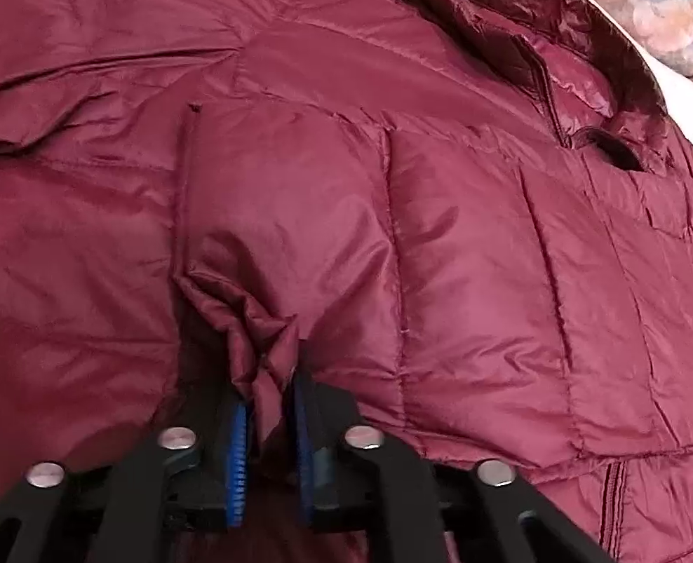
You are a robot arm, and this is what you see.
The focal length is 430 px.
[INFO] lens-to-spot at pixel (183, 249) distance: 11.6 cm
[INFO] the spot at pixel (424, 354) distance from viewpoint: 12.6 cm
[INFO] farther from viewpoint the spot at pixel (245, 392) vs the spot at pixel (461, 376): the spot at pixel (461, 376)
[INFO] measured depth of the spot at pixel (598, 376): 14.4 cm
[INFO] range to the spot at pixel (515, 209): 16.0 cm
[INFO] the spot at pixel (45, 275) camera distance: 9.9 cm
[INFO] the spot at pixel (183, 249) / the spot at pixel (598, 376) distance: 15.5 cm
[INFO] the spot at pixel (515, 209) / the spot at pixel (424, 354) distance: 7.4 cm
